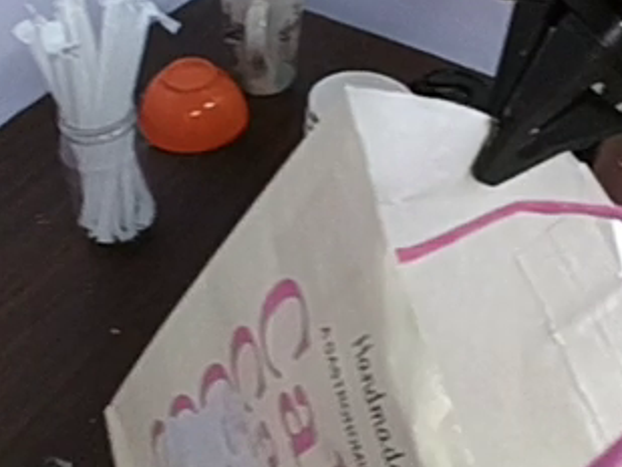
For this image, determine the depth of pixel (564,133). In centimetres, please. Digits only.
23.9
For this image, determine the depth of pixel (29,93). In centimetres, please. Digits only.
71.2
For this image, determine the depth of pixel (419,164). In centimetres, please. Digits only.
24.2
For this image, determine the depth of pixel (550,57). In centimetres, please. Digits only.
21.1
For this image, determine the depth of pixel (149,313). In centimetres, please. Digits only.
53.1
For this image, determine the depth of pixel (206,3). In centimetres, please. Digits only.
87.6
